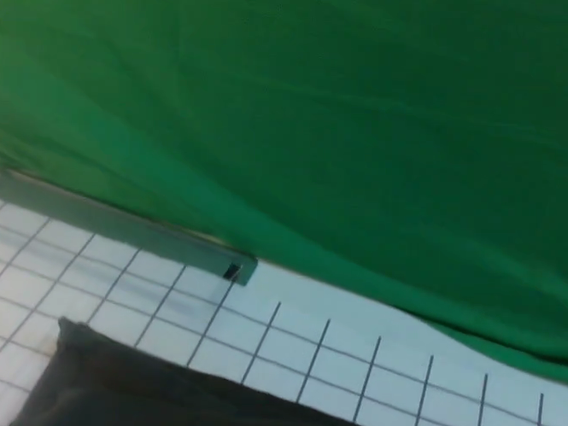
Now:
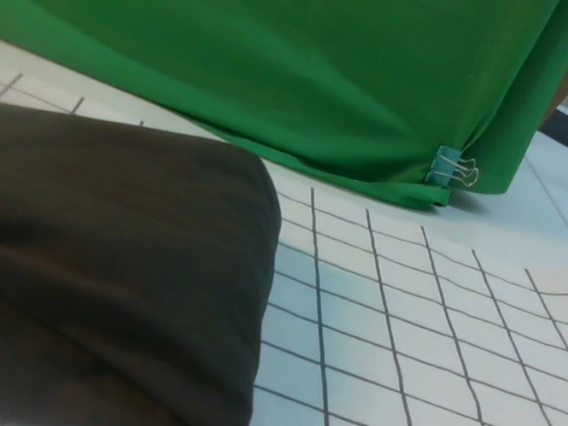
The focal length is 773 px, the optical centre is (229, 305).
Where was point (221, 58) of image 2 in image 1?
[452, 272]
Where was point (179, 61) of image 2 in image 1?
[414, 274]
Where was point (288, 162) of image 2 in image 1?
[517, 360]
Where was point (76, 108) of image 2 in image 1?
[324, 340]
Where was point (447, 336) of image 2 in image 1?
out of view
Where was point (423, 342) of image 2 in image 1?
out of view
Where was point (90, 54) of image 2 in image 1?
[336, 270]
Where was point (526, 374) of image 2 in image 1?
out of view
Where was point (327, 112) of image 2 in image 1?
[558, 315]
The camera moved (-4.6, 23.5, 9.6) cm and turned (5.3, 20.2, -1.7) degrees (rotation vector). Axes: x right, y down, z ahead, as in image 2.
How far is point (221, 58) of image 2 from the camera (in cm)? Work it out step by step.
In image 1: (452, 272)
Lens distortion: small
With the camera's turn undone = (452, 272) rotated by (-5.3, -20.2, 1.7) degrees = (173, 347)
Disparity in y = 347 − 58 = 289 px
Pixels from centre = 347 − 305 = 42 px
Depth = (focal length × move down − pixels from centre × move ahead) / disparity = (773 × 23.5 − 42 × 9.6) / 289 = (18165.5 − 403.2) / 289 = 17762.3 / 289 = 61.5 cm
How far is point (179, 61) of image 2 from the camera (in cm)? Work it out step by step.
In image 1: (414, 274)
Lens distortion: small
With the camera's turn undone = (414, 274) rotated by (-5.3, -20.2, 1.7) degrees = (137, 348)
Disparity in y = 348 − 61 = 287 px
Pixels from centre = 348 − 305 = 43 px
Depth = (focal length × move down − pixels from centre × move ahead) / disparity = (773 × 23.5 − 43 × 9.6) / 287 = (18165.5 − 412.8) / 287 = 17752.7 / 287 = 61.9 cm
